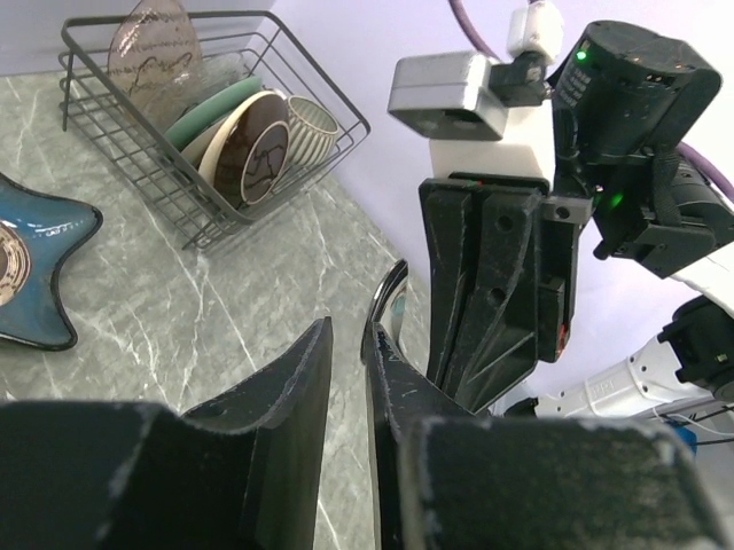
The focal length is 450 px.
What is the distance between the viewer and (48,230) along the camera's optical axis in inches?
15.50

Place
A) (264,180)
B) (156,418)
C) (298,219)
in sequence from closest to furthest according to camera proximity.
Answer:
(156,418), (264,180), (298,219)

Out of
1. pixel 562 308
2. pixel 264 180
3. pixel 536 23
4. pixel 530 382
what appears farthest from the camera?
pixel 530 382

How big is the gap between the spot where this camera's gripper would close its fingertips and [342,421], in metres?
0.430

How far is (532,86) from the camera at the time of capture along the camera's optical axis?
17.3 centimetres

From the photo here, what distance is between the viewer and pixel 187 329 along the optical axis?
466mm

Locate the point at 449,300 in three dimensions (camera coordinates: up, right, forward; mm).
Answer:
(-11, 40, 213)

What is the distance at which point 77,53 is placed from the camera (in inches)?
15.89

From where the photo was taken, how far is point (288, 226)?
2.167ft

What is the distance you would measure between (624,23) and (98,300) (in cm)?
45.2

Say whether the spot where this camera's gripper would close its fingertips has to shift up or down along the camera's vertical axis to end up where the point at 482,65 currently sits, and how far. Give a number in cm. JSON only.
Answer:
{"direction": "up", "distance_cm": 9.8}

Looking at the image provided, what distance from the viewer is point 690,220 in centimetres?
26.1

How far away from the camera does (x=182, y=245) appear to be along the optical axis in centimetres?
51.4

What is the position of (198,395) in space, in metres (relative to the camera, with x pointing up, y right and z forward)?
(-0.116, -0.163, 0.439)

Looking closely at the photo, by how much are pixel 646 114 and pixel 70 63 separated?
484mm

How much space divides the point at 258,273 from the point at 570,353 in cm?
64.1

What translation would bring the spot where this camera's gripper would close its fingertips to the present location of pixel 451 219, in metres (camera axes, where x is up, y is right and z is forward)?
(0.044, 0.045, 0.056)

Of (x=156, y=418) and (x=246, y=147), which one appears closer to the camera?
(x=156, y=418)

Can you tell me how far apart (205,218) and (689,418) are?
81.9 centimetres

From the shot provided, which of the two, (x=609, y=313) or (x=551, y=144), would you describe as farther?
(x=609, y=313)

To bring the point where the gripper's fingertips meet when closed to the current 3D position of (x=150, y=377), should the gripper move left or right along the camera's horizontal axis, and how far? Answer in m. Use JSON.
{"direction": "left", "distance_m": 0.194}

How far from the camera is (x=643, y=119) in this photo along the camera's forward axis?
219 mm

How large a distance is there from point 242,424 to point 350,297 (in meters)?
0.610

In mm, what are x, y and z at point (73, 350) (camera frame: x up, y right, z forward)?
(-62, -251, 382)

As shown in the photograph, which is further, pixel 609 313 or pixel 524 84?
pixel 609 313

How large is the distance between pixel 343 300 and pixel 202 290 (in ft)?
0.723

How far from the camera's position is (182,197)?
1.791ft
